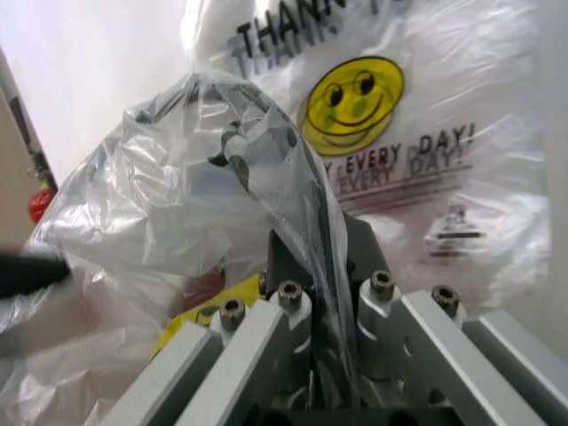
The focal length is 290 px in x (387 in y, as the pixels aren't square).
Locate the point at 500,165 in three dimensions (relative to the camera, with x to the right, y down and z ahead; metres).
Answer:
(0.203, -0.035, 0.265)

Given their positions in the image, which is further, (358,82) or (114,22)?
(114,22)

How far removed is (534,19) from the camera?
232mm

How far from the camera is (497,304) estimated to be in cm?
27.1

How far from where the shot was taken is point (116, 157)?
0.171 meters

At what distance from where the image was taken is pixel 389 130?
0.311 meters

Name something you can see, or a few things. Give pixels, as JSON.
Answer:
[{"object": "crinkled bag", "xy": [267, 185]}]

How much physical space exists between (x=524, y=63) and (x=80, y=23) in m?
0.667

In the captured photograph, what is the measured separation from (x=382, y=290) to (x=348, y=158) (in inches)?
10.23

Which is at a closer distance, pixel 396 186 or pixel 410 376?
pixel 410 376

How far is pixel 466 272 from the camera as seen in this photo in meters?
0.289

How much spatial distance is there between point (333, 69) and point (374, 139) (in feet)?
0.243

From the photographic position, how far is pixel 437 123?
287 millimetres

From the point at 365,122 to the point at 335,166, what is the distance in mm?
52

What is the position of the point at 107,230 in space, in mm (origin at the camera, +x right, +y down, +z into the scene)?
(-103, 7, 170)

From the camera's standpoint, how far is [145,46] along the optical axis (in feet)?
1.557

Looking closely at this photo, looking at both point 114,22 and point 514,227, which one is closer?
point 514,227

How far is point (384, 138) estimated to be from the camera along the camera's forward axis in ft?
1.032
